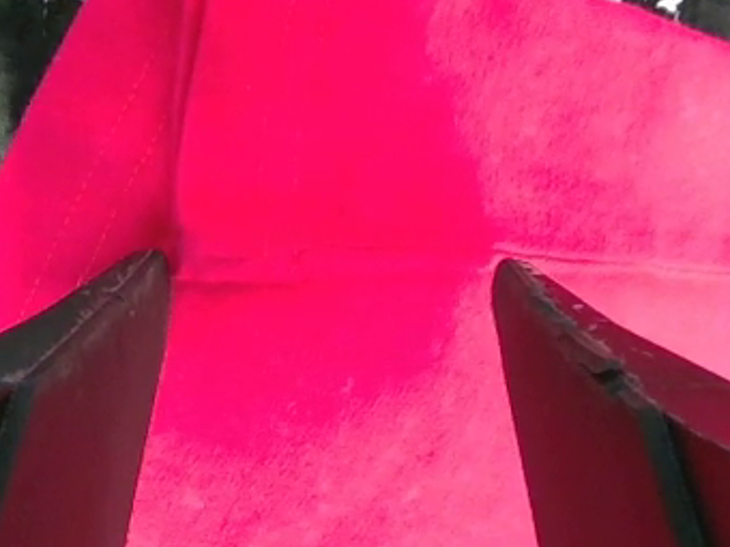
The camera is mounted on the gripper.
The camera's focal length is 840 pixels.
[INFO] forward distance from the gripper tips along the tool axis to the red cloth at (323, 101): 2.1 centimeters
